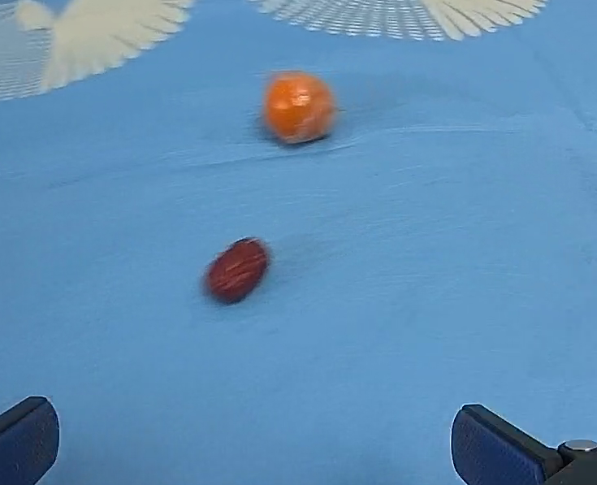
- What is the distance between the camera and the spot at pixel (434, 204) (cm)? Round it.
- approximately 30 cm
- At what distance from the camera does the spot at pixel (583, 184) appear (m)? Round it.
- approximately 0.30 m
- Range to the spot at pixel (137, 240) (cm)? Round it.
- approximately 30 cm
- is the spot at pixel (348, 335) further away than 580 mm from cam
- no
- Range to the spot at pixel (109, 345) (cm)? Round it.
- approximately 25 cm
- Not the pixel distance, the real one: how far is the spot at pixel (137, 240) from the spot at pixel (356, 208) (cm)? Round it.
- approximately 11 cm
